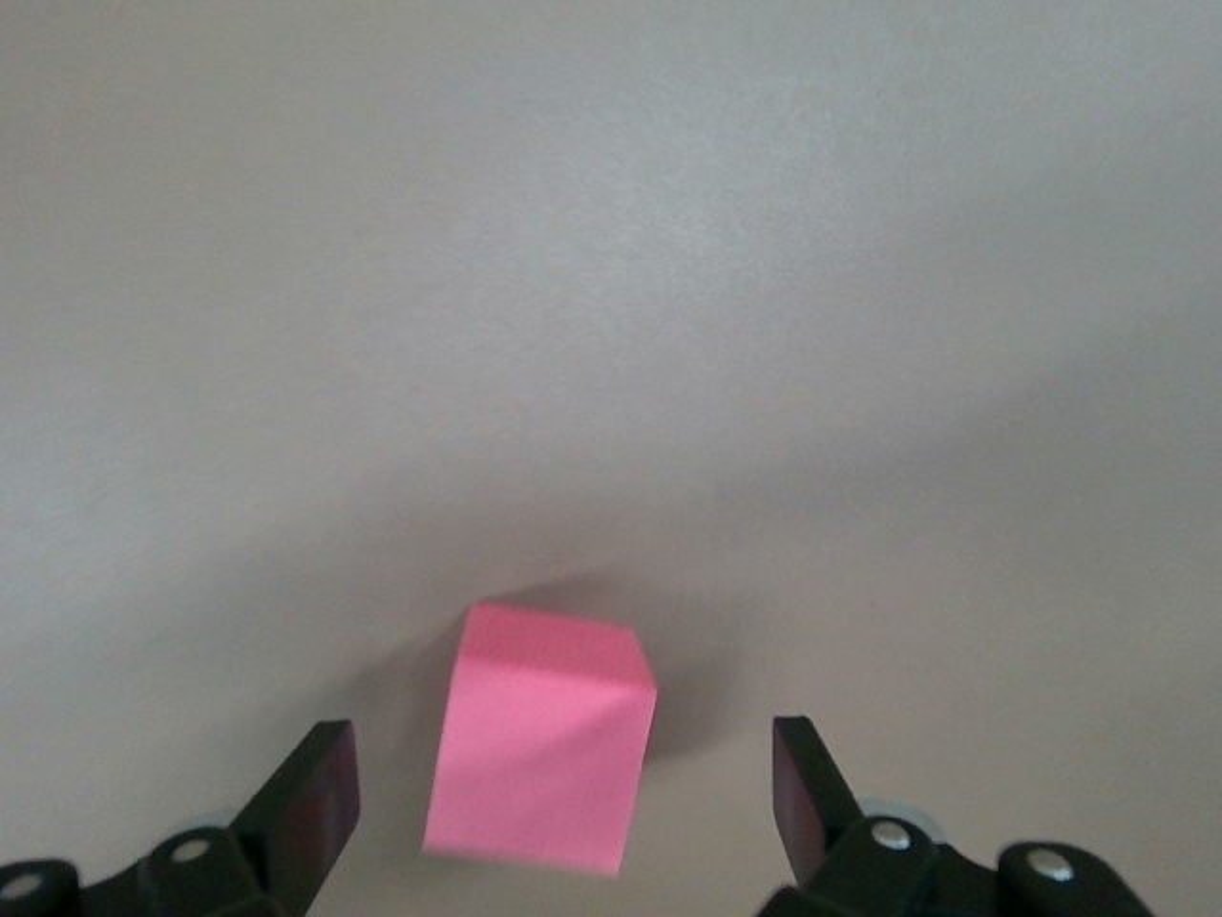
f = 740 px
The width across the pink block at (554, 692) works out to 6.0 centimeters.
The photo places the pink block at (554, 692) at a depth of 21.6 centimeters.
